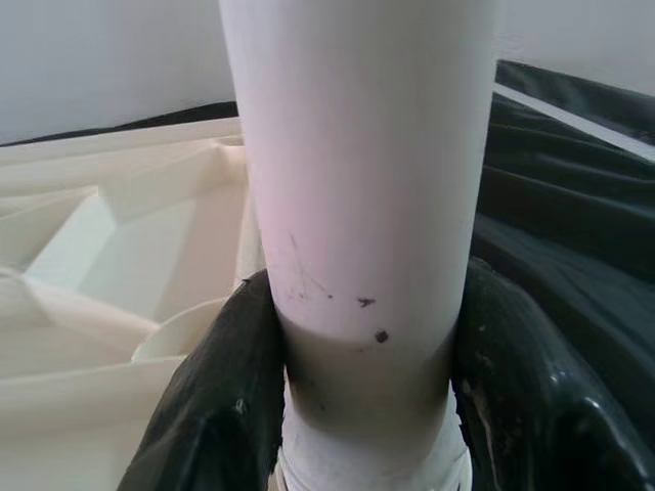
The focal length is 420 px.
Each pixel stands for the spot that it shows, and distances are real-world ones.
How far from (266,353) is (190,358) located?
12 mm

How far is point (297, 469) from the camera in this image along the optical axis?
89 millimetres

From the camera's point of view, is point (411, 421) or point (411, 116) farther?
point (411, 421)

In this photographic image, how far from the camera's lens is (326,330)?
6.8cm

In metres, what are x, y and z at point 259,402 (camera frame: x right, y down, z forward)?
(-0.010, 0.024, 0.063)

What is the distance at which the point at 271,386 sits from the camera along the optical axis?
6.8 centimetres

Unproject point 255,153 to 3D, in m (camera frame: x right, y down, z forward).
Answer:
(-0.011, -0.013, 0.063)

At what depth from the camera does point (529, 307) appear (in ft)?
0.220

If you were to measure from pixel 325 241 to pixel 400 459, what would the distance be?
0.049 m

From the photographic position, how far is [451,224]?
62mm

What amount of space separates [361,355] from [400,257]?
1.9 centimetres

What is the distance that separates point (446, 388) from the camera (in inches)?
3.11

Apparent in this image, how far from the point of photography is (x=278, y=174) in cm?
6.1

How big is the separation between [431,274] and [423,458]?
43 millimetres

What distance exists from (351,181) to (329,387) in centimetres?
3.8

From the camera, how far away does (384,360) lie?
0.224 ft

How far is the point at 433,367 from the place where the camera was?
0.237ft

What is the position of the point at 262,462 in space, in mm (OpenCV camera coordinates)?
(-10, 34, 64)
